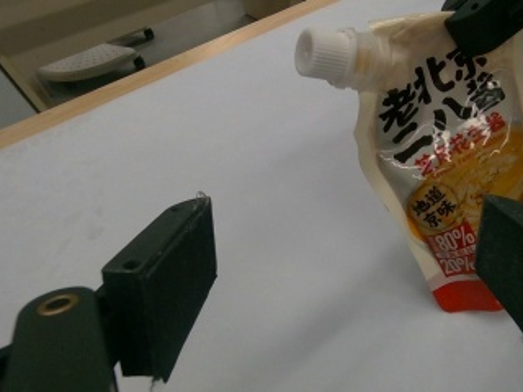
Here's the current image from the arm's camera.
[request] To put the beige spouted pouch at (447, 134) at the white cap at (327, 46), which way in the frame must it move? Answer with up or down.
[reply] up
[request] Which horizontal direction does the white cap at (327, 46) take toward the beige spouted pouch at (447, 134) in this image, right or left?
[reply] right
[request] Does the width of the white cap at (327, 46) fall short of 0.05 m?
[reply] Yes
